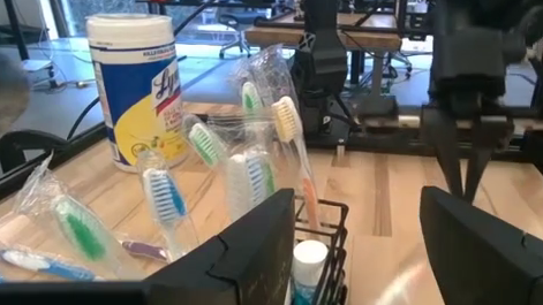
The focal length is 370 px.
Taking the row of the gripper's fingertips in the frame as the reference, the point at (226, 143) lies above it.
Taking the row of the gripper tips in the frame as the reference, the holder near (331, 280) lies below it.
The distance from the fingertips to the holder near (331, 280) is 17.2 cm.
